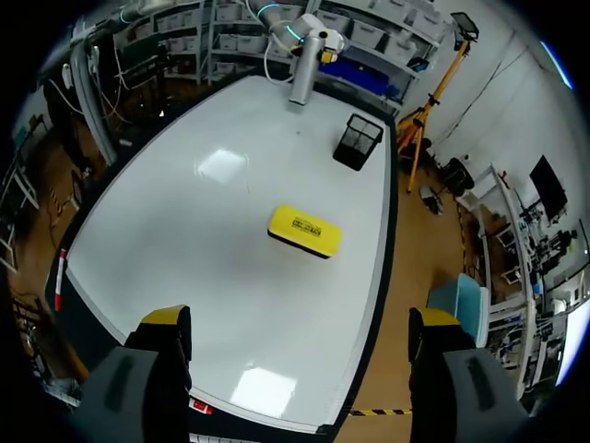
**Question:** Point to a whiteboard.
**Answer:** (231, 166)

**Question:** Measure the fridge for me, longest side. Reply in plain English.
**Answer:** This image doesn't seem to have a fridge in it.

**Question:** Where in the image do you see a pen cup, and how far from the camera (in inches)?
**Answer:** (359, 140), 14.3in

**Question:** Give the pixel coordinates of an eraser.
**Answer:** (304, 232)

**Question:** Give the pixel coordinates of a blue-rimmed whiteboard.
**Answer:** This photo doesn't show any blue-rimmed whiteboard.

